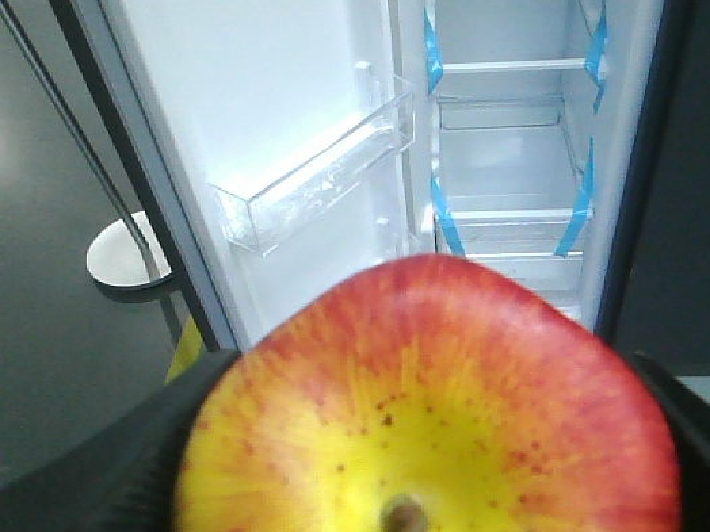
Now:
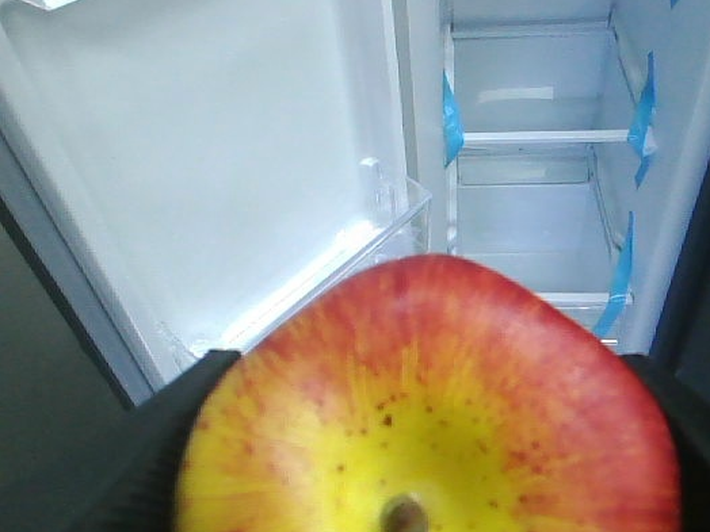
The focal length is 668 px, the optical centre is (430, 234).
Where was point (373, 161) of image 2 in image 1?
[366, 64]
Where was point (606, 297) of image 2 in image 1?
[570, 212]
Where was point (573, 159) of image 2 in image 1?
[543, 104]
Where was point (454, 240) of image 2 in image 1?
[437, 169]
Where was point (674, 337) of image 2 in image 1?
[627, 241]
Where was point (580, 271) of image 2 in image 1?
[550, 198]
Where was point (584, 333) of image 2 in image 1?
on the gripper
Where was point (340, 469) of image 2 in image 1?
moved
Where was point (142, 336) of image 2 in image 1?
[189, 177]
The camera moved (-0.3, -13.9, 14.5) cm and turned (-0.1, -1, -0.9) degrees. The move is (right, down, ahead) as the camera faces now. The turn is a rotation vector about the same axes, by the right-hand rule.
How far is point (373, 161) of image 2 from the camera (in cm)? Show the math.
Match in image 1: (366, 64)
Lens distortion: small
Without the rotation = (366, 64) rotated by (0.1, 1, 0.9) degrees = (380, 62)
Shift in y = 62 - 161 = -99 px
Pixels from centre = 62 - 234 = -172 px
Depth = (focal length · move down - pixels from centre · move ahead) / shift = (668 · (-13.9) - (-172) · 14.5) / (-99) = (-9285.2 - (-2494)) / (-99) = -6791.2 / (-99) = 68.6 cm
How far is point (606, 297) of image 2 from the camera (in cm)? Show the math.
Match in image 1: (570, 212)
Lens distortion: small
Without the rotation = (570, 212) rotated by (0.1, 1, 0.9) degrees = (583, 213)
Shift in y = 213 - 297 = -84 px
Pixels from centre = 213 - 234 = -21 px
Depth = (focal length · move down - pixels from centre · move ahead) / shift = (668 · (-13.9) - (-21) · 14.5) / (-84) = (-9285.2 - (-304.5)) / (-84) = -8980.7 / (-84) = 106.9 cm
